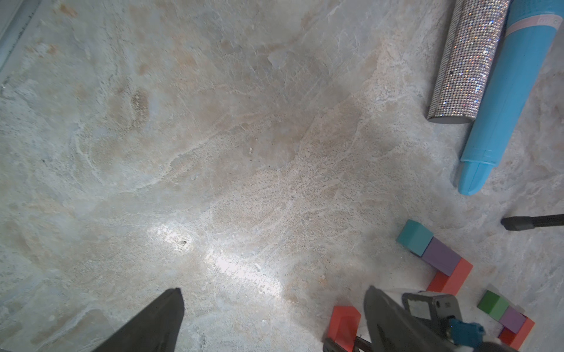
Query: How much lateral travel brings the tool tip in line with the teal-purple-red run near 442,255?
Result: right: 20.4 centimetres
Query: How much further along its pointing direction must the tool tip go to reach the level of the teal-purple-red run near 442,255?
Result: approximately 11.4 centimetres
